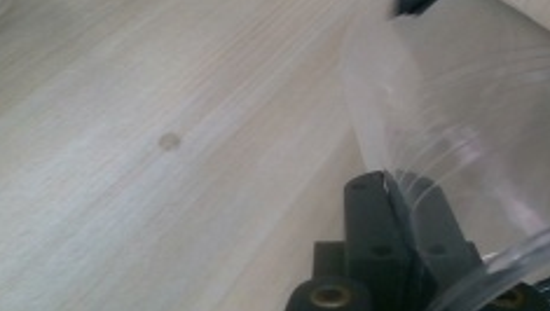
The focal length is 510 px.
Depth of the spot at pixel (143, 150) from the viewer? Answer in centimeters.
About 16.3 cm from the camera.
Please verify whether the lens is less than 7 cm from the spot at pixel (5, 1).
No.
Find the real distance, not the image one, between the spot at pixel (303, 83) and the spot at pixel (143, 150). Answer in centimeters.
roughly 6.5 cm
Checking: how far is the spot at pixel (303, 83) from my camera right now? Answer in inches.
Somewhere near 7.6 in.
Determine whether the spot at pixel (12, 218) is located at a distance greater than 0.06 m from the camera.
Yes.
